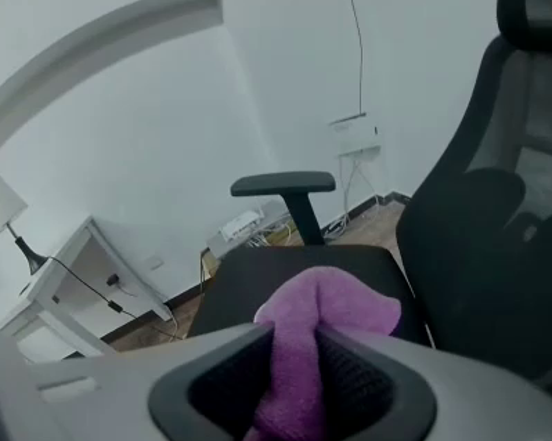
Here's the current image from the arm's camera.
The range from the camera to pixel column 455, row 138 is 285 mm.
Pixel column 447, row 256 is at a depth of 279 mm.
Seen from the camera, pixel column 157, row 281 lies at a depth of 1120 mm.
